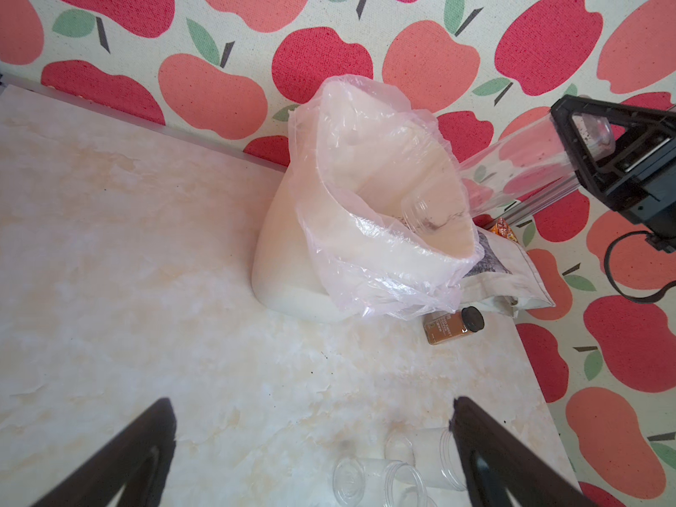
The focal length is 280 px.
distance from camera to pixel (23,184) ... 33.7 centimetres
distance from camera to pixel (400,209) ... 44.5 centimetres
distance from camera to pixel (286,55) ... 46.1 centimetres
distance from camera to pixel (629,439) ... 64.7 centimetres
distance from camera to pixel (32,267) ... 30.8 centimetres
